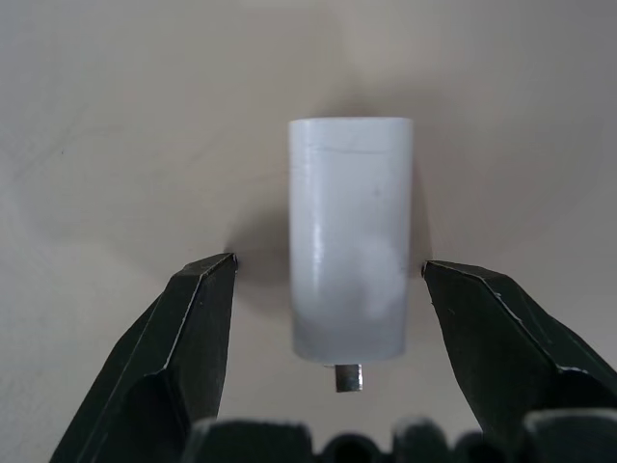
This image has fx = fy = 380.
What's the depth to the small white boxy plastic charger at pixel [352, 235] (cm)?
=> From the lens, the small white boxy plastic charger at pixel [352, 235] is about 8.2cm away.
Not the pixel distance, the real one: how far is the small white boxy plastic charger at pixel [352, 235] from point [302, 286] (cm)?
=> Point [302, 286] lies at a distance from the small white boxy plastic charger at pixel [352, 235] of about 1.6cm.
Camera-to-point [136, 245] range (cm)?
=> Point [136, 245] sits 10.3cm from the camera.
How far apart, point to point, are point [39, 108] and point [136, 245] (cm)?
=> The distance from point [39, 108] to point [136, 245] is 4.1cm.
How much farther into the scene does point [445, 273] lie than point [172, 356] (cm)?
=> Taking point [172, 356] as the reference, point [445, 273] is farther away by 3.2cm.
how far away is point [39, 108] from the camera in this shot
(Unit: cm)
=> The distance between the lens and point [39, 108] is 9.4cm.
